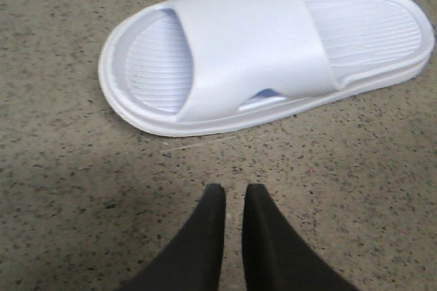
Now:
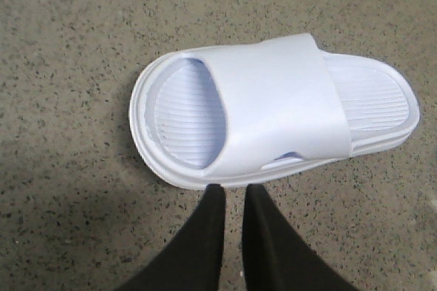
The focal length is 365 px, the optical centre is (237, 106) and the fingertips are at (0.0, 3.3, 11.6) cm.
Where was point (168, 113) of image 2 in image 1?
[142, 65]
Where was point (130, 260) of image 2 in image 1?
[114, 206]
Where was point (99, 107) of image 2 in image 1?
[83, 68]
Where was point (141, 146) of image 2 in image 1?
[109, 96]
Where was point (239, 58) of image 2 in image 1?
[209, 1]
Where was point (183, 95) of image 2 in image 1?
[160, 47]
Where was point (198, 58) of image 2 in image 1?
[170, 8]
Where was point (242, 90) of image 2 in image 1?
[211, 33]
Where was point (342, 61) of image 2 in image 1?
out of view
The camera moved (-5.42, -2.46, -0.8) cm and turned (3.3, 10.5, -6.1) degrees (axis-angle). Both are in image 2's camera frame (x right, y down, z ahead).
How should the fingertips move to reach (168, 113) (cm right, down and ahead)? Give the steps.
In image 1: (142, 65)
Lens distortion: small
Corrected for the turn = (142, 65) rotated by (-3.3, -10.5, 6.1) degrees = (71, 70)
Parallax in x = 71 - 168 = -97 px
Pixels from centre = 71 - 237 = -166 px
Depth = (focal length × move right - pixels from centre × move ahead) / parallax = (365 × (-5.42) - (-166) × (-0.8)) / (-97) = (-1978.3 - 132.8) / (-97) = -2111.1 / (-97) = 21.8 cm
Right of the camera = (x - centre x) × depth / focal length = (168 - 237) × 21.8 / 365 = -4.1 cm
Down from the camera = (y - centre y) × depth / focal length = (113 - 106) × 21.8 / 365 = 0.4 cm
Offset = (right, down, depth) - fingertips = (-4.1, 0.4, 21.8) - (0.0, 3.3, 11.6) = (-4.1, -2.9, 10.2) cm
Between the fingers? no
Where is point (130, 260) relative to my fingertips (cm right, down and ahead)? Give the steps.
In image 1: (114, 206)
Lens distortion: small
Corrected for the turn = (114, 206) rotated by (-3.3, -10.5, 6.1) degrees = (18, 220)
Parallax in x = 18 - 130 = -112 px
Pixels from centre = 18 - 237 = -219 px
Depth = (focal length × move right - pixels from centre × move ahead) / parallax = (365 × (-5.42) - (-219) × (-0.8)) / (-112) = (-1978.3 - 175.2) / (-112) = -2153.5 / (-112) = 19.2 cm
Right of the camera ≈ -5.6 cm
Down from the camera ≈ 8.0 cm
Offset = (right, down, depth) - fingertips = (-5.6, 8.0, 19.2) - (0.0, 3.3, 11.6) = (-5.6, 4.7, 7.6) cm
Between the fingers? no
